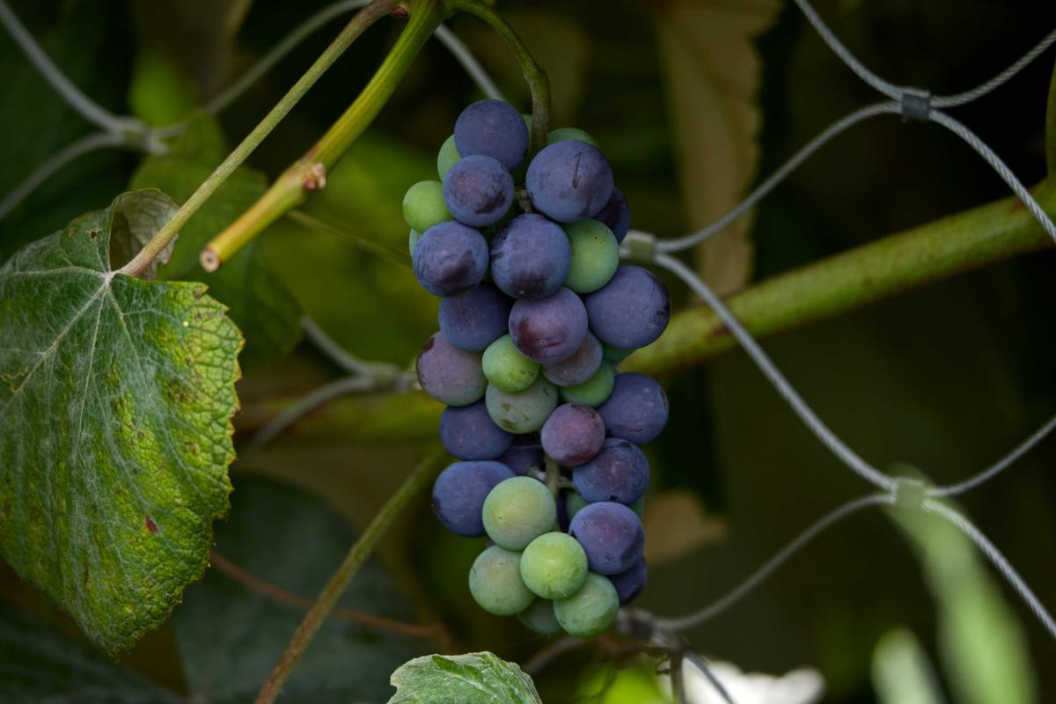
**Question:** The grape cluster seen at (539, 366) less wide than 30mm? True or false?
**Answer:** False

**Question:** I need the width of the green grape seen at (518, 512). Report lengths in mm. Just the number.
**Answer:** 14

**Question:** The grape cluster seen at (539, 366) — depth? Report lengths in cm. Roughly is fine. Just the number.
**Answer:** 30

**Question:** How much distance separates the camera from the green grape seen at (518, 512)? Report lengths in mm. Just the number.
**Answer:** 299

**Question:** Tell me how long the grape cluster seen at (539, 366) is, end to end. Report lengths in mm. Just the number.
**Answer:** 101

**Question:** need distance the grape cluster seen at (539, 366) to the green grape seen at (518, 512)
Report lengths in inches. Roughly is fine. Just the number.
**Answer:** 1

